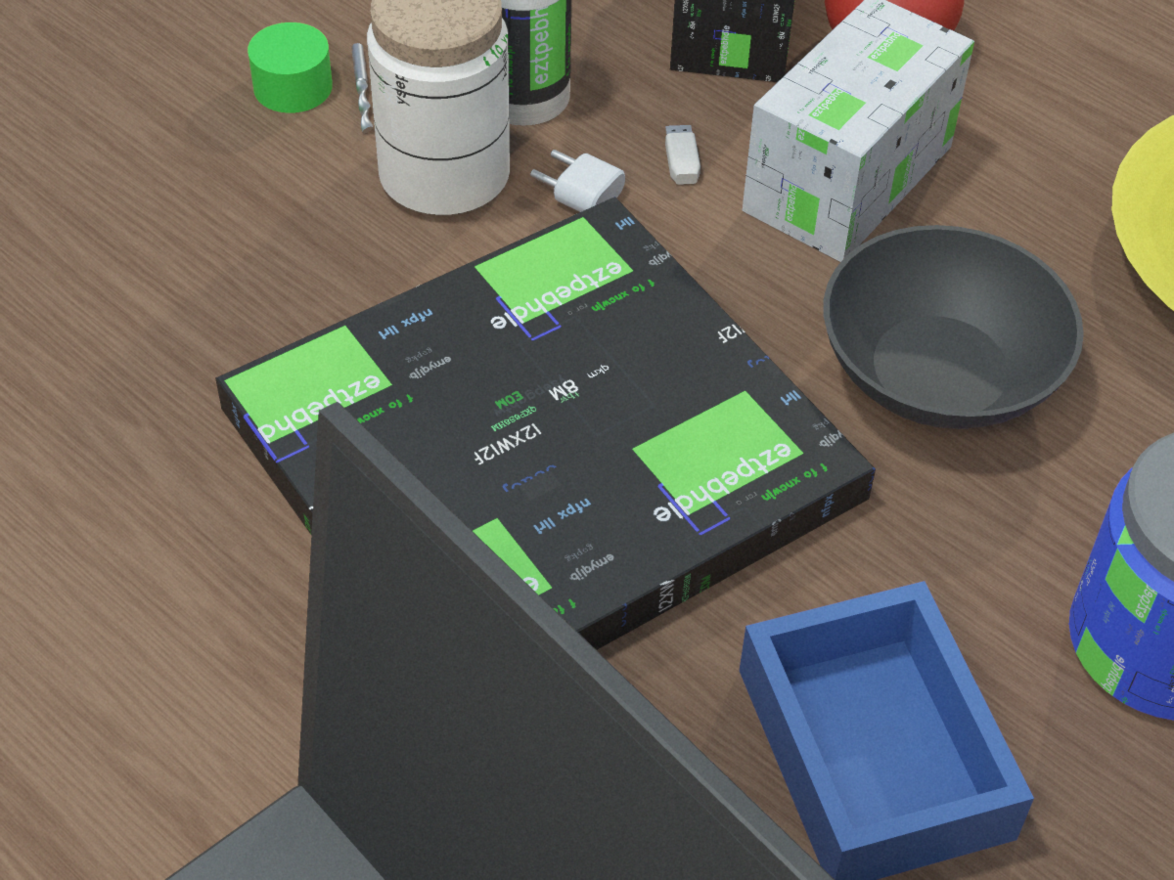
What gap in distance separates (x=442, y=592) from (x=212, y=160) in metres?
0.490

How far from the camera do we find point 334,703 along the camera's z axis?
2.441ft

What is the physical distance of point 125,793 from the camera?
2.673ft

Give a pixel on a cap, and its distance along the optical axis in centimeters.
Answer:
[290, 67], 106.5 centimeters

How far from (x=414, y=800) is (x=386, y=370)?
0.884 ft

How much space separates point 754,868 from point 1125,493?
31.2 cm

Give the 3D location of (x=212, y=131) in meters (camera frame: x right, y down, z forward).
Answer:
(-0.207, -0.171, 1.073)

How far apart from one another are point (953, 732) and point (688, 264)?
0.995 ft

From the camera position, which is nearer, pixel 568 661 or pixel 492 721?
pixel 568 661

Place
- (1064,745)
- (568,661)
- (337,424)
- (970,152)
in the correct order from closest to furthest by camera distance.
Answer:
(568,661)
(337,424)
(1064,745)
(970,152)

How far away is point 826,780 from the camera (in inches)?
30.89

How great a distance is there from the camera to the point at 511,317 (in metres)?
0.956

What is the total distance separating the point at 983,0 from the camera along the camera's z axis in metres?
1.159

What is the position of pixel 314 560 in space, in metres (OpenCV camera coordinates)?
(-0.099, 0.044, 0.706)

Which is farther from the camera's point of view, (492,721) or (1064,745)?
(1064,745)

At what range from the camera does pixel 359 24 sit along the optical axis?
1.133m

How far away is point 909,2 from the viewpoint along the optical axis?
1.065m

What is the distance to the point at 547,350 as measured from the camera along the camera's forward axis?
943 mm
